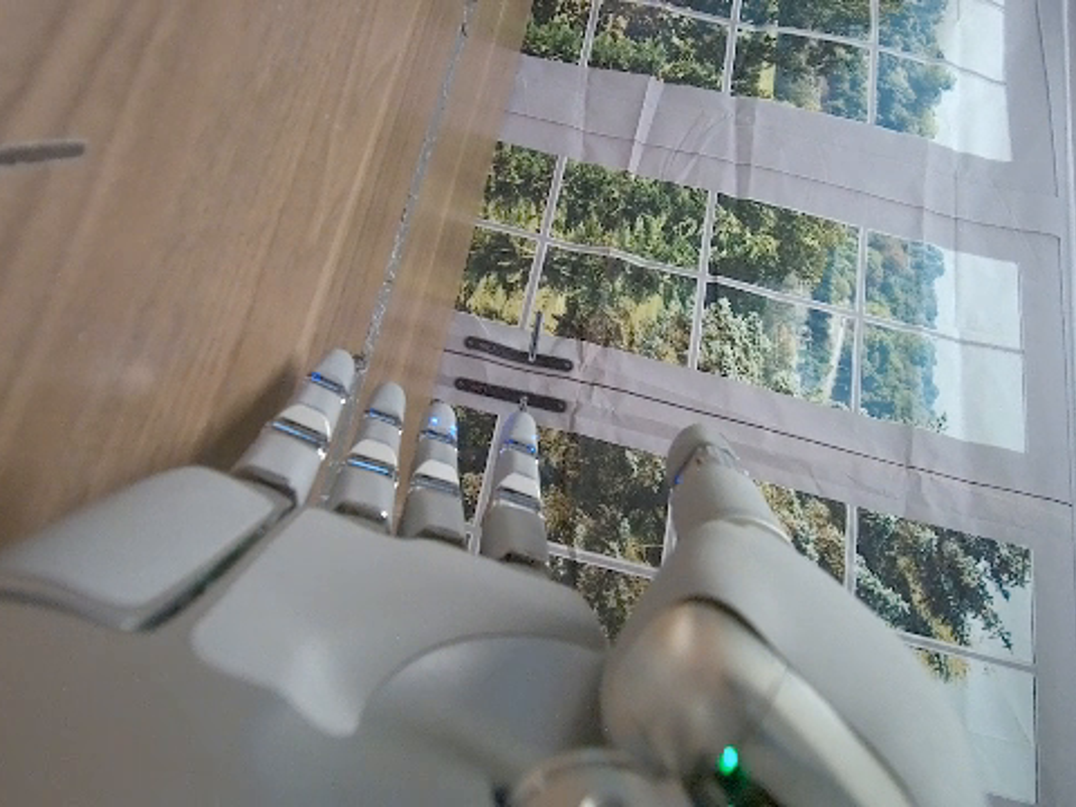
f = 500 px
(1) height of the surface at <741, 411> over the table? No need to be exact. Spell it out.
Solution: fourteen inches
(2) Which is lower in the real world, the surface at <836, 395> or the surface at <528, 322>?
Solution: the surface at <528, 322>
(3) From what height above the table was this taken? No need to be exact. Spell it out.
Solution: three inches
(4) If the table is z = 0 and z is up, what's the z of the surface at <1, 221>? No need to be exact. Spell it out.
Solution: zero inches
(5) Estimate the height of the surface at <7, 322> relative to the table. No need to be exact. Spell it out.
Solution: zero inches
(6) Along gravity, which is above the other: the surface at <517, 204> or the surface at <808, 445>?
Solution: the surface at <808, 445>
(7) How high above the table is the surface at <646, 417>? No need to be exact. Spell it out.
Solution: nine inches
